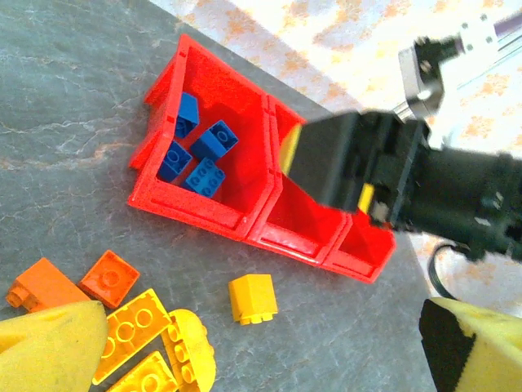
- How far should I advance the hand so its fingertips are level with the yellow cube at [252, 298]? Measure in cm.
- 15.9 cm
